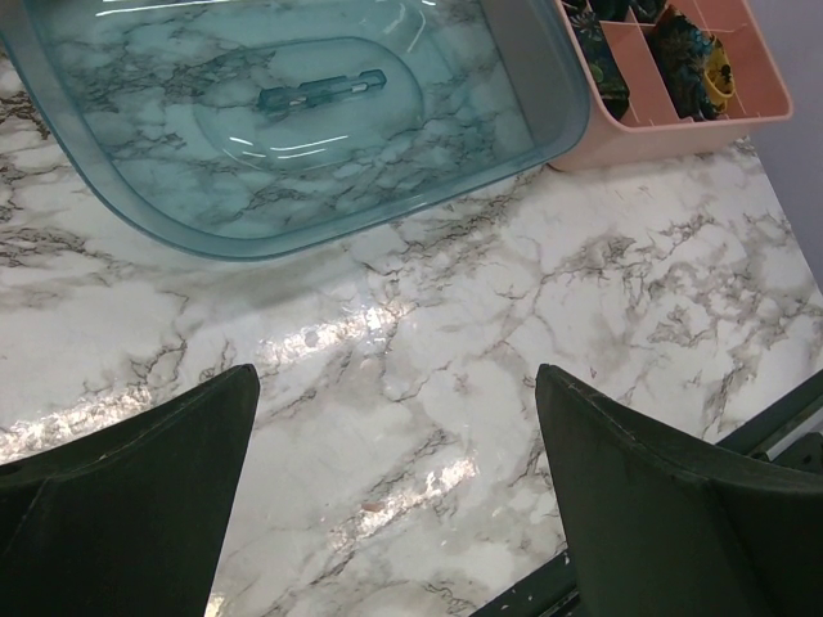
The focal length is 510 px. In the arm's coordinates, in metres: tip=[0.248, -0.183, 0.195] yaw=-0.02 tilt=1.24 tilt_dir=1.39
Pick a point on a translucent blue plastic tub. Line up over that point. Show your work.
Translucent blue plastic tub: pixel (247, 129)
Where the gripper would land: (278, 432)
Error right in the picture ≈ -0.040 m
Error up in the picture ≈ 0.201 m
Picture right, in the arm's axes = (cos(yaw), sin(yaw)) = (cos(-0.02), sin(-0.02)) = (1.000, -0.020)
Picture up, in the arm's axes = (-sin(yaw), cos(yaw)) = (0.020, 1.000)
Move = error right * picture right + error up * picture up = -0.040 * (1.000, -0.020) + 0.201 * (0.020, 1.000) = (-0.036, 0.202) m
Target = tip + move = (0.248, -0.183) + (-0.036, 0.202) = (0.212, 0.019) m
Length of the move = sqrt((-0.036)^2 + 0.202^2) = 0.205 m
Already lined up (within 0.02 m)? 0.205 >= 0.02, so no
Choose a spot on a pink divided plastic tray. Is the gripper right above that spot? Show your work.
Pink divided plastic tray: pixel (650, 134)
Where the gripper would land: (278, 432)
Error right in the picture ≈ 0.267 m
Error up in the picture ≈ 0.245 m
Picture right, in the arm's axes = (cos(yaw), sin(yaw)) = (cos(-0.02), sin(-0.02)) = (1.000, -0.020)
Picture up, in the arm's axes = (-sin(yaw), cos(yaw)) = (0.020, 1.000)
Move = error right * picture right + error up * picture up = 0.267 * (1.000, -0.020) + 0.245 * (0.020, 1.000) = (0.272, 0.240) m
Target = tip + move = (0.248, -0.183) + (0.272, 0.240) = (0.520, 0.057) m
Length of the move = sqrt(0.272^2 + 0.240^2) = 0.363 m
Lined up (within 0.02 m)? 0.363 >= 0.02, so no
